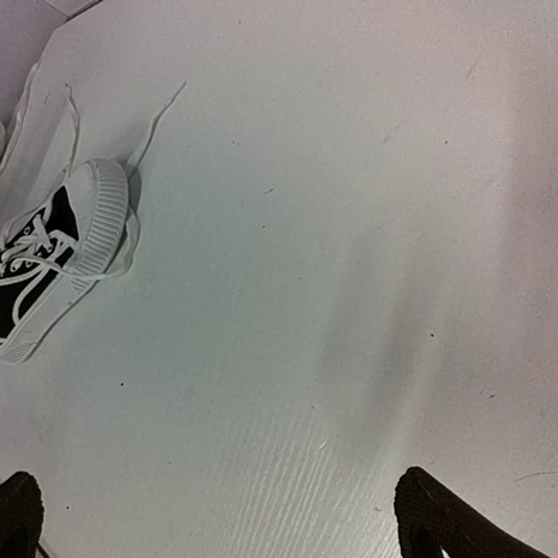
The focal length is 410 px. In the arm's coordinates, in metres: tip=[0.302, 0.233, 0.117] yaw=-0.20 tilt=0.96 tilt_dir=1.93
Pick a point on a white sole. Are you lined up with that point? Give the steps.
White sole: pixel (66, 291)
Spot straight below the gripper: (370, 449)
Error right in the image ≈ -0.246 m
Error up in the image ≈ 0.124 m
Image right, in the arm's axes = (cos(yaw), sin(yaw)) = (cos(-0.20), sin(-0.20)) = (0.980, -0.199)
Image up, in the arm's axes = (-sin(yaw), cos(yaw)) = (0.199, 0.980)
Move = error right · image right + error up · image up = -0.246 · (0.980, -0.199) + 0.124 · (0.199, 0.980) = (-0.216, 0.170) m
New position = tip + move = (0.302, 0.233) + (-0.216, 0.170) = (0.086, 0.403) m
Length of the move = √((-0.216)² + 0.170²) = 0.275 m
Lined up (within 0.02 m)? 0.275 ≥ 0.02, so no
